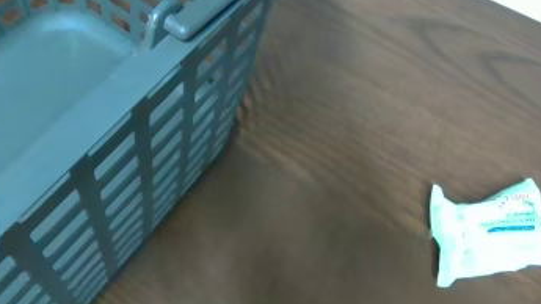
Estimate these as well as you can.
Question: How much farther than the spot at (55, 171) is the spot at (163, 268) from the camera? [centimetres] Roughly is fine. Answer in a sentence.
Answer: How much farther the spot at (163, 268) is than the spot at (55, 171) from the camera: 26 cm.

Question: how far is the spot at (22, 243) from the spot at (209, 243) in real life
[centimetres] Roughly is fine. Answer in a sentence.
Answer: Going straight from the spot at (209, 243) to the spot at (22, 243) covers 24 cm.

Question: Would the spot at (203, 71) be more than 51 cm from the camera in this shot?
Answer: no

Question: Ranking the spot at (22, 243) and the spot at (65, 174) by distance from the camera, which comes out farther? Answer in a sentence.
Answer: Given the spot at (22, 243) and the spot at (65, 174), the farther one from the lens is the spot at (22, 243).

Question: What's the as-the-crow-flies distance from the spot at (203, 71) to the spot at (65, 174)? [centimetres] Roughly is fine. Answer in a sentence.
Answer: The spot at (203, 71) and the spot at (65, 174) sit about 12 cm from each other.

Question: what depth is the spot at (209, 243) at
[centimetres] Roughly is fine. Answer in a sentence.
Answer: Looking through the camera, the spot at (209, 243) is about 43 cm away.

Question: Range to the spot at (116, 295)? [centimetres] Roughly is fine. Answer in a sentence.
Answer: From the lens, the spot at (116, 295) is about 40 cm away.

